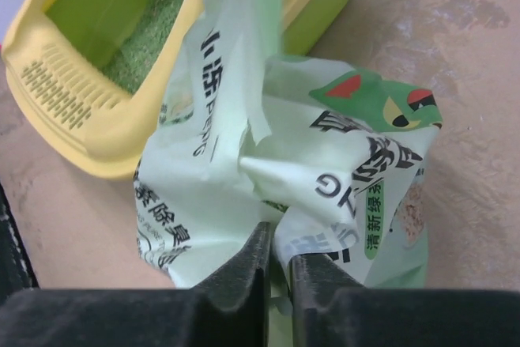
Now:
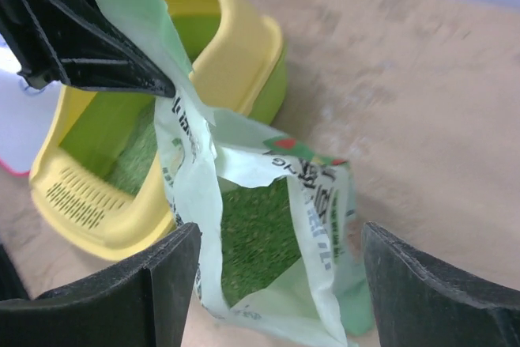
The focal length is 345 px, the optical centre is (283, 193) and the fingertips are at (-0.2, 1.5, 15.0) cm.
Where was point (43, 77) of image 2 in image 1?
out of view
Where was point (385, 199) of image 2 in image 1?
[466, 159]
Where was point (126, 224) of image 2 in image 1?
[116, 132]
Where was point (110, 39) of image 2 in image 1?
out of view
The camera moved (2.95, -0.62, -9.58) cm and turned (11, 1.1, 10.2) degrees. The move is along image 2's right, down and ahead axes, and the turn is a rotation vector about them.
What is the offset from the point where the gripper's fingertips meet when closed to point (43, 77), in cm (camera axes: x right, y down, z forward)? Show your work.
Match in image 1: out of view, so can't triangulate
Depth ≈ 23.9 cm
Right of the camera ≈ -16.9 cm
Down from the camera ≈ -8.2 cm
From the fingertips = (right, down, depth) - fingertips = (-16.9, -8.2, 23.9) - (-0.2, 1.5, 15.0) = (-16.7, -9.7, 8.9) cm
Between the fingers? no
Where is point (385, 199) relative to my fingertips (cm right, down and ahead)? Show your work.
Match in image 1: (466, 159)
Lens distortion: small
Corrected for the turn = (466, 159) rotated by (-11, -1.1, -10.2) degrees = (453, 194)
Parallax in x = 453 - 385 = 68 px
Pixels from centre = 453 - 283 = 170 px
Depth = (focal length · move right - pixels from centre · move ahead) / parallax = (345 · 2.95 - 170 · (-9.58)) / 68 = (1017.75 - (-1628.6)) / 68 = 2646.35 / 68 = 38.9 cm
Right of the camera = (x - centre x) · depth / focal length = (385 - 283) · 38.9 / 345 = 11.5 cm
Down from the camera = (y - centre y) · depth / focal length = (199 - 193) · 38.9 / 345 = 0.7 cm
From the fingertips = (right, down, depth) - fingertips = (11.5, 0.7, 38.9) - (-0.2, 1.5, 15.0) = (11.7, -0.8, 23.9) cm
Between the fingers? no
